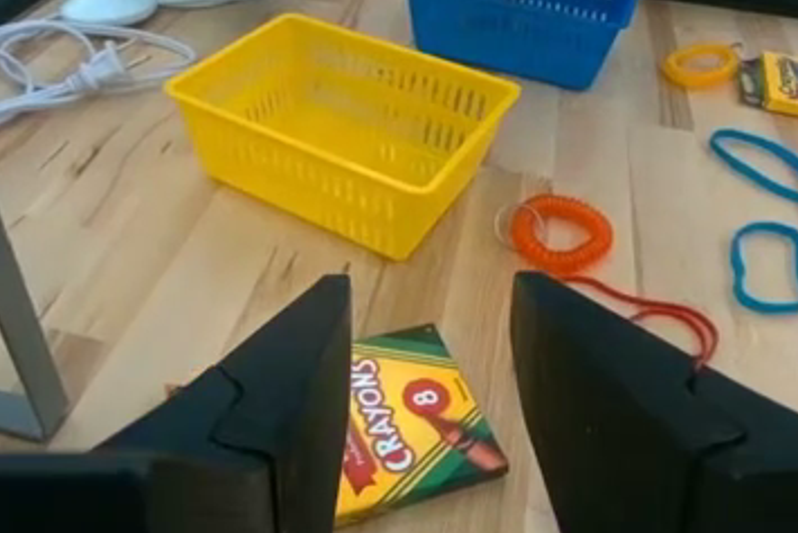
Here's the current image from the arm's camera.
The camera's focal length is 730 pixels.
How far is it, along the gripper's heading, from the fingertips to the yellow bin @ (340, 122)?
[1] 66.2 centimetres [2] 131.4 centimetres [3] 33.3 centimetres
3
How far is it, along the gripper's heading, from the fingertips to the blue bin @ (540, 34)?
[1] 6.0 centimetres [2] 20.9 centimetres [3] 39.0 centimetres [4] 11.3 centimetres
3
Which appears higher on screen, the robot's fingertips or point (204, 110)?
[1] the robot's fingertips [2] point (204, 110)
2
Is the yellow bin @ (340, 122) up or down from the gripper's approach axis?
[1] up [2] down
2
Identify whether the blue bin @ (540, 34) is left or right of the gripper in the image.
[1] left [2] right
2
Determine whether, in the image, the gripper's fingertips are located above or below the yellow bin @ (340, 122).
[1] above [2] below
2
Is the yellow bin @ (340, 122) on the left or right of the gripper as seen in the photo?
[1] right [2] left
2
